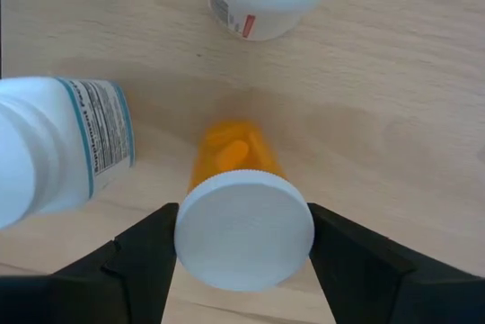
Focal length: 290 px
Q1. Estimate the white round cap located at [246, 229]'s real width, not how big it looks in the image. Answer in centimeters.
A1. Looks like 4.3 centimeters.

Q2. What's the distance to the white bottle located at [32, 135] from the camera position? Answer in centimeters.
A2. Roughly 8.3 centimeters.

